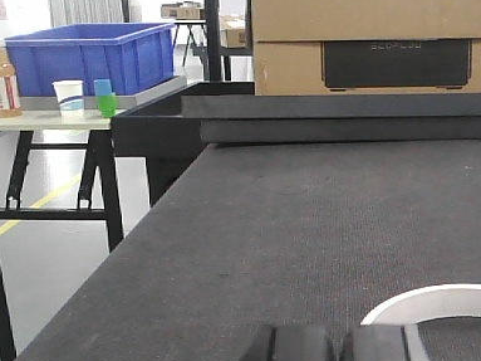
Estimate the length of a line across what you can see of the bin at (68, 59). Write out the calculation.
Physical span ≈ 46.3 cm
Edges: (12, 60), (172, 58)
Span in the image = √((172 − 12)² + (60 − 58)²) = 160 px
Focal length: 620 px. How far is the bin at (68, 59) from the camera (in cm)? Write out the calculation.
Distance from the camera = focal length × physical span ÷ span in the image = 620 × 46.3 ÷ 160 = 179.4 cm
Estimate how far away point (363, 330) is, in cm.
10.4
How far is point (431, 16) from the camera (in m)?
1.019
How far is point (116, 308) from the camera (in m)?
0.510
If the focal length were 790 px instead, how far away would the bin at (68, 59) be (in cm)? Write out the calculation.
Distance from the camera = focal length × physical span ÷ span in the image = 790 × 46.3 ÷ 160 = 228.6 cm
